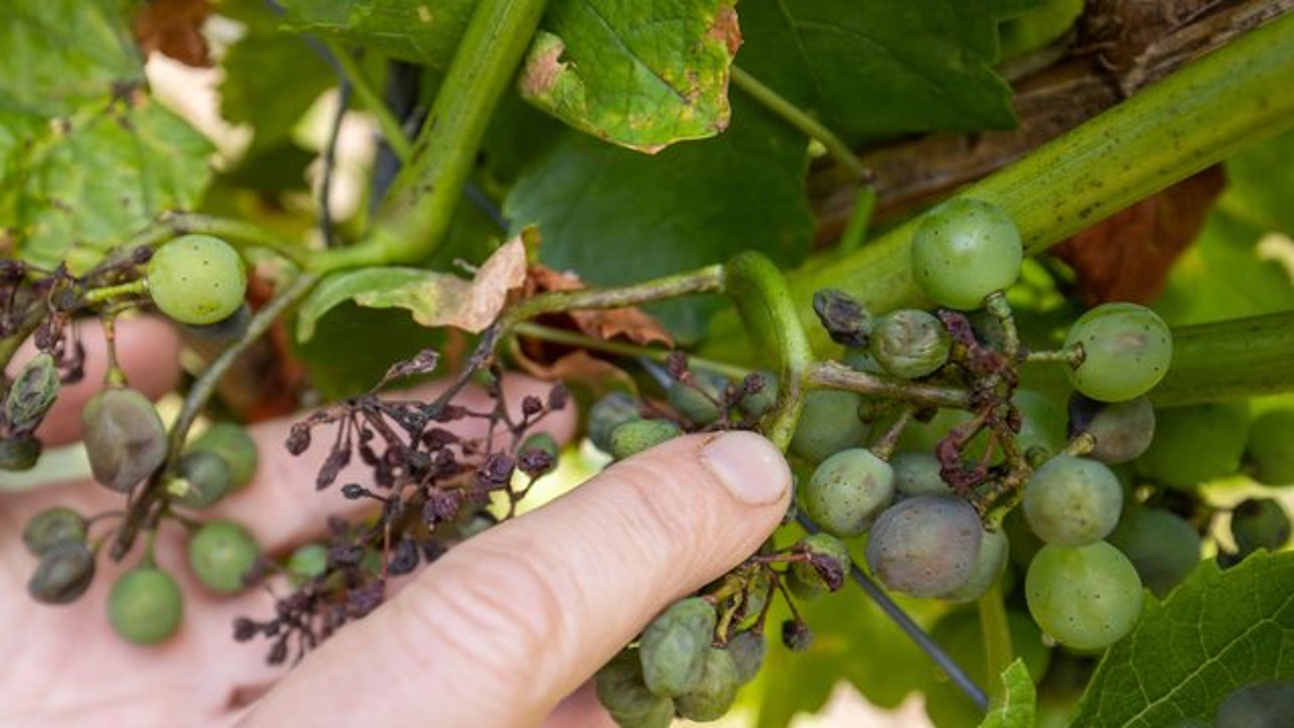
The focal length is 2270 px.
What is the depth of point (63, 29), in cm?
33.7
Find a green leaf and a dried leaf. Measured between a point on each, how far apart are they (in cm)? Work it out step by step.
Green leaf: at (670, 205), depth ≈ 33.0 cm
Dried leaf: at (1141, 241), depth ≈ 33.6 cm
Offset in the image plane ≈ 7.0 cm
Depth offset = 33.6 - 33.0 = 0.6 cm
Distance = √(offset in the image plane² + depth offset²) = √(7.0² + 0.6²) = 7.0 cm
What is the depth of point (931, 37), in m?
0.305
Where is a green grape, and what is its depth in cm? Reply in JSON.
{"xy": [1084, 595], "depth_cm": 25.6}
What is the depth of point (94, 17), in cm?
33.9
